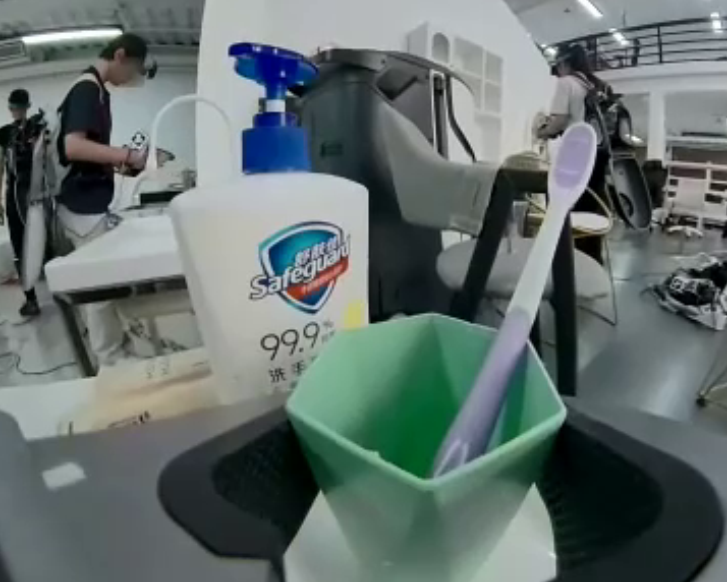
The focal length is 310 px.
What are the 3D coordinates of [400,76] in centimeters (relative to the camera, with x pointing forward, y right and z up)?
(83.9, 9.0, 68.2)

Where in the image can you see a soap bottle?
(271, 287)

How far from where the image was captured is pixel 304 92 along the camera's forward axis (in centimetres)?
110.0

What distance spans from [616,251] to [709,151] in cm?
393.0

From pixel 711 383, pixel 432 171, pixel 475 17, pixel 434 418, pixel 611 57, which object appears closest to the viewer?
pixel 434 418

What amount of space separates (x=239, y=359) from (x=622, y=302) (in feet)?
5.929

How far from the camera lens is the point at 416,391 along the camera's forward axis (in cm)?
11.1

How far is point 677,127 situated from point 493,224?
21.816 feet

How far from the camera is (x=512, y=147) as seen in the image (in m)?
2.650

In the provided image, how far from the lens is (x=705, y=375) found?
65.9 cm

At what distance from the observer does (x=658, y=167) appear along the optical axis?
2923 millimetres

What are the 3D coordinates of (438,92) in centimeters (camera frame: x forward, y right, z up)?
(91.4, 23.8, 69.1)

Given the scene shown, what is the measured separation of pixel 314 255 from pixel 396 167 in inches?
21.31

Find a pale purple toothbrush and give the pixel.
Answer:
(526, 277)

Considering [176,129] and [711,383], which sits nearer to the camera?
[711,383]

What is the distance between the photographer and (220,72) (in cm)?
100.2

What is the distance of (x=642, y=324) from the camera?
1.043 m

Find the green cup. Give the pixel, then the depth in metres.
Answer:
(424,440), 0.114 metres

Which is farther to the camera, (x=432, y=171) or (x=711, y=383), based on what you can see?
(x=711, y=383)

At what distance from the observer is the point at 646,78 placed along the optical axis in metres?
2.717
